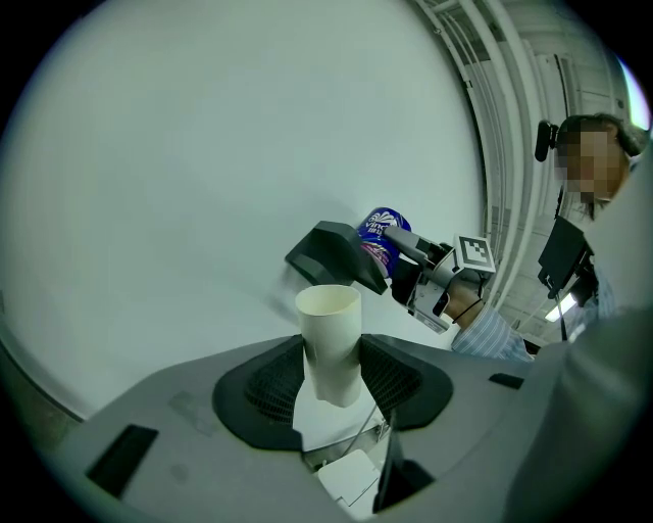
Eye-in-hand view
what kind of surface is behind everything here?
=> it's a big, plain white surface with nothing much on it.
Figure out whether the point at (251, 242) or the spot at pixel (329, 342) is nearer the camera. Tell me briefly.
=> The spot at pixel (329, 342) is nearer.
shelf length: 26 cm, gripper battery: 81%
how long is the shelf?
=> 26 cm
What distance is the point at (344, 289) from the camera at? Tell me briefly.
=> Looks like 9.8 cm.
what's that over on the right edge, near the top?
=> it's a person wearing something like a headset, with their face pixelated.
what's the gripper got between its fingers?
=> it's holding a plain white cylinder that looks like a cup or tube.
